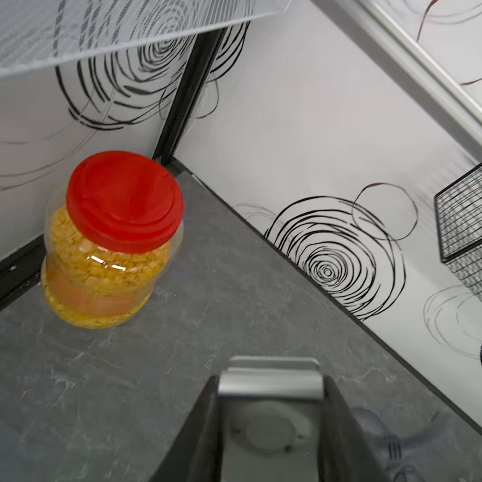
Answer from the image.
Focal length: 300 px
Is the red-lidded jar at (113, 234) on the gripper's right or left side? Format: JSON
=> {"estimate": "left"}
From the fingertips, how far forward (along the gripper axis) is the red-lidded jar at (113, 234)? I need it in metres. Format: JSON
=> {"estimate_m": 0.178}
